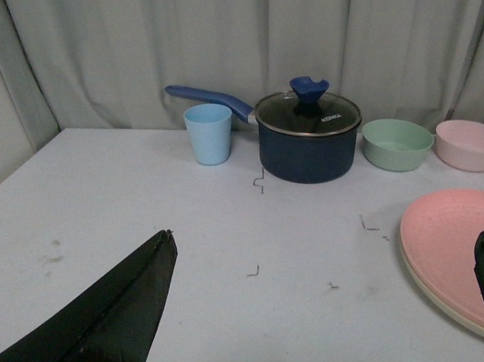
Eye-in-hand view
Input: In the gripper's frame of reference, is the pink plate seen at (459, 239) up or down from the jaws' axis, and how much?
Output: It's 9.7 in down.
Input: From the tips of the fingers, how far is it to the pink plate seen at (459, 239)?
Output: Around 16.4 in, I'd say.
